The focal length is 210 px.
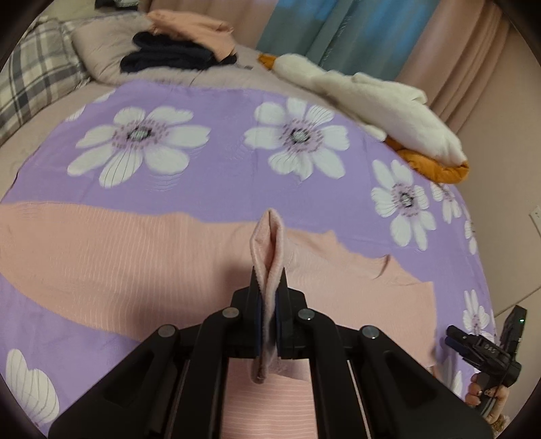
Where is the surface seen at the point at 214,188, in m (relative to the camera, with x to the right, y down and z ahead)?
(-0.077, -0.044, 0.275)

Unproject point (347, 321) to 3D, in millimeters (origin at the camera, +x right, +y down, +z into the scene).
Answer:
(89, 117, 211)

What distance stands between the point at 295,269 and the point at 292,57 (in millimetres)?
763

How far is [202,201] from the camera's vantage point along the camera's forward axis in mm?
254

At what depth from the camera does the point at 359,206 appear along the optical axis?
368 millimetres

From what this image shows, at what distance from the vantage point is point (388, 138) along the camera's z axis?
55.9 cm

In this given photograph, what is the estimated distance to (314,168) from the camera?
379 mm

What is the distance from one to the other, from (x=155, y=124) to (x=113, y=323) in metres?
0.340

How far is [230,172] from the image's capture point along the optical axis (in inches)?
12.05

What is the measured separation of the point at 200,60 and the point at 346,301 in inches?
23.10

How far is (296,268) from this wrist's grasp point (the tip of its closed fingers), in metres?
0.109

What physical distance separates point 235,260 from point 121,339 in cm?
14.4

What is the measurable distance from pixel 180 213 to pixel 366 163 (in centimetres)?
41.1

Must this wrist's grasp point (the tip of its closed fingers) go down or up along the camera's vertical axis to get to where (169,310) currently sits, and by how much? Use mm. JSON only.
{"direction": "down", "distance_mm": 45}

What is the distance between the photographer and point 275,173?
341 millimetres

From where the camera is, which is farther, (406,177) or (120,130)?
(406,177)

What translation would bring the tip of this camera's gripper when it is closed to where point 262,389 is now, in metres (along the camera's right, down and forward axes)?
(-0.007, 0.113, 0.007)

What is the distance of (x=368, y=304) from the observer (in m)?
0.235

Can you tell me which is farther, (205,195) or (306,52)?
(306,52)

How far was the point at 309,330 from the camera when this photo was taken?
0.221ft

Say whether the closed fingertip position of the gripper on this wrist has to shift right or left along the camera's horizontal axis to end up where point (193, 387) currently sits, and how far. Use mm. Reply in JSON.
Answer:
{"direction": "left", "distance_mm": 19}

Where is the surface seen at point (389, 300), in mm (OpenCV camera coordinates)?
(171, 115, 250)

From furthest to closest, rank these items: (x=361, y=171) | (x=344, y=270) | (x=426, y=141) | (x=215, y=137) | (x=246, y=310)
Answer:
(x=426, y=141), (x=361, y=171), (x=215, y=137), (x=344, y=270), (x=246, y=310)

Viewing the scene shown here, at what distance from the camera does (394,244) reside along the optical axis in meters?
0.348

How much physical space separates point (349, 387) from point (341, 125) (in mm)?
521

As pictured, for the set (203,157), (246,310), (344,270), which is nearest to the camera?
(246,310)
